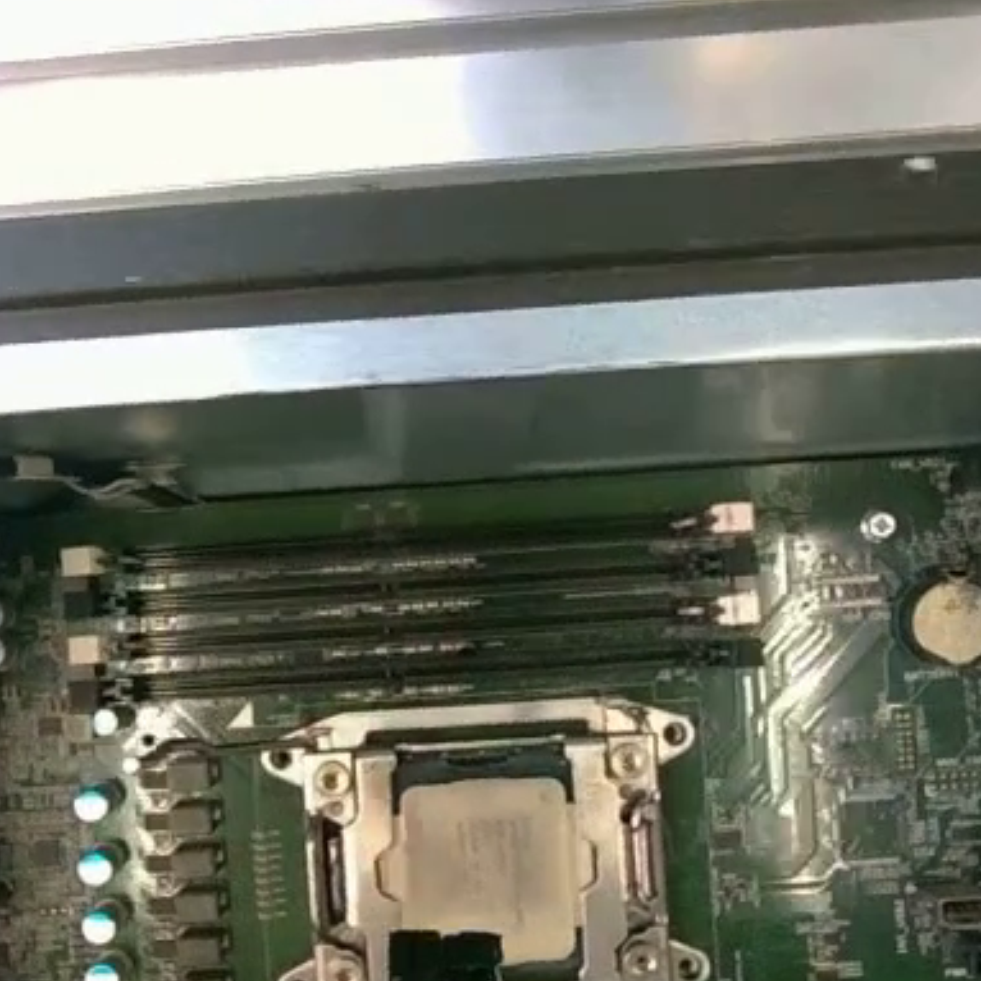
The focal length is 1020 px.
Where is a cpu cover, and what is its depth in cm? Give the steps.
Position in the image: (344, 820)
Edge pixels: (308, 879), (661, 856)
Size in pixels = sqrt((661 - 308)^2 + (879 - 856)^2) = 354 px
True size: about 8.2 cm
Distance = focal length * true size / size in pixels = 1020 * 8.2 / 354 = 23.6 cm
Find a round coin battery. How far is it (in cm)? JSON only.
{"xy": [948, 618], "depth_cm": 23.5}
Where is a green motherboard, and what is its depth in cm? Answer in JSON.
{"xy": [843, 703], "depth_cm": 24.1}
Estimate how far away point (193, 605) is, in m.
0.244
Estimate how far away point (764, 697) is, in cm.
24.2
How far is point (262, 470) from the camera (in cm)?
21.9
